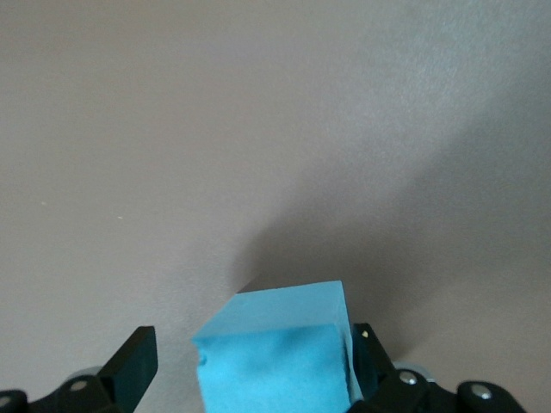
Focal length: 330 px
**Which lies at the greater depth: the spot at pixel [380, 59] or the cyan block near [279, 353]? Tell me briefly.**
Farther: the spot at pixel [380, 59]

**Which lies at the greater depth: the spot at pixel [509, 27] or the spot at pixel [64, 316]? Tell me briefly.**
Farther: the spot at pixel [64, 316]

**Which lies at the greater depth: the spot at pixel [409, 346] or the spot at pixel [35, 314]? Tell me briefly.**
Farther: the spot at pixel [35, 314]

